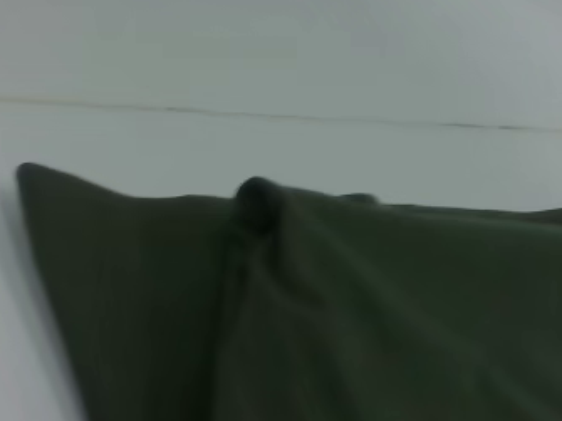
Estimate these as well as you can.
Please report the distance between the lens and the shirt at 425,405. (Unit: mm) Answer in a sentence.

I'd estimate 307 millimetres.

Which is further into the scene, point 322,116 or point 489,301? Answer in a sentence.

That would be point 322,116.

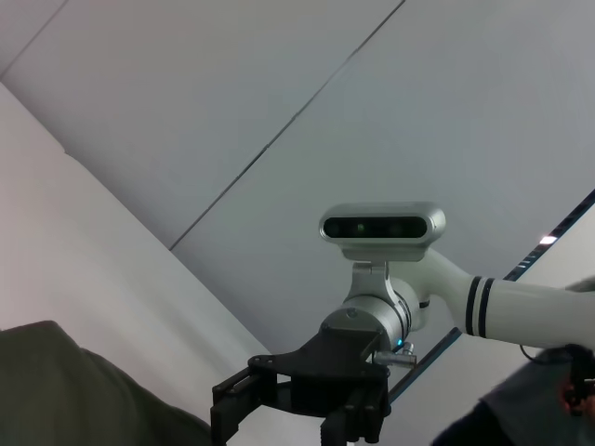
Please report the distance between the lens and the shirt at 56,390. (Unit: mm) Answer in a sentence.

I'd estimate 302 millimetres.

Which is further into the scene, point 105,360 or point 147,356? Answer in a sentence.

That would be point 147,356.

